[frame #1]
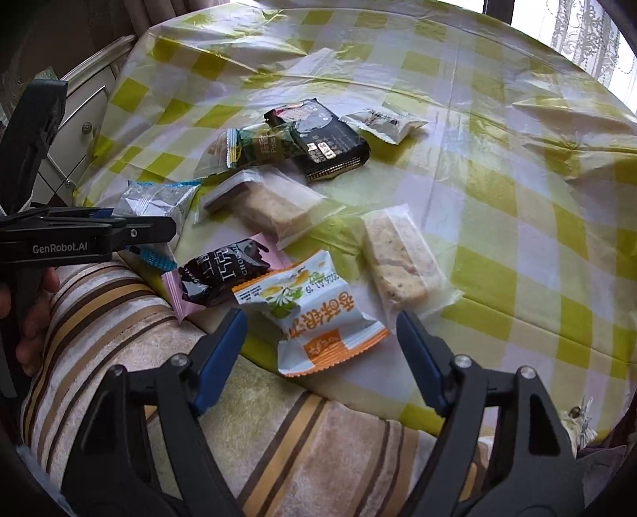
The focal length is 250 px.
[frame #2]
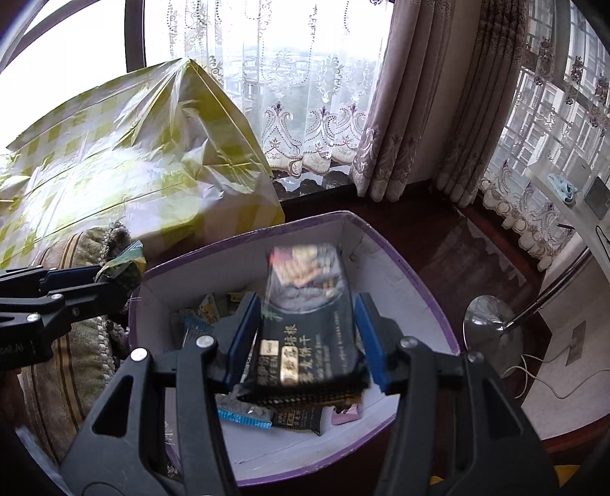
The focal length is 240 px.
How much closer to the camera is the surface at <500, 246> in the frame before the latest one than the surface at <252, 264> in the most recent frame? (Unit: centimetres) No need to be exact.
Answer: 16 centimetres
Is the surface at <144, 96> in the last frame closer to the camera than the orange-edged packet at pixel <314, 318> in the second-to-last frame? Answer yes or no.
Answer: no
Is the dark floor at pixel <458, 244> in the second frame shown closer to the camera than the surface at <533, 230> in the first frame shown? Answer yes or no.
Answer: no
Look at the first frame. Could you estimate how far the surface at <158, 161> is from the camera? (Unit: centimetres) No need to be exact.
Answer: 24 centimetres
